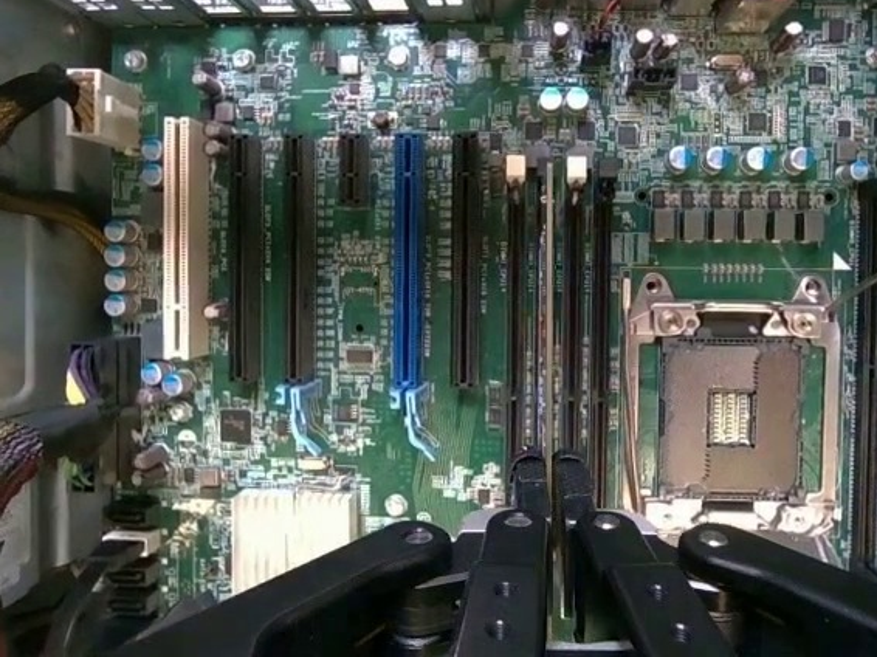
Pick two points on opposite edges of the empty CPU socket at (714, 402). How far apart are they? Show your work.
Physical size ≈ 7.3 cm
Opposite edges: (632, 402), (837, 402)
Apparent size = 837 - 632 = 205 px
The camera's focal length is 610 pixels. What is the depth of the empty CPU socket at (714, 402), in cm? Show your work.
Depth = focal length × physical size / apparent size = 610 × 7.3 / 205 = 21.7 cm
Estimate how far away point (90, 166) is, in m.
0.23
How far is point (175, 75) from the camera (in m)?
0.23
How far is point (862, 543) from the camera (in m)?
0.21
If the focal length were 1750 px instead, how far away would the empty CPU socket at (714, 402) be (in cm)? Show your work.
Depth = focal length × physical size / apparent size = 1750 × 7.3 / 205 = 62.3 cm
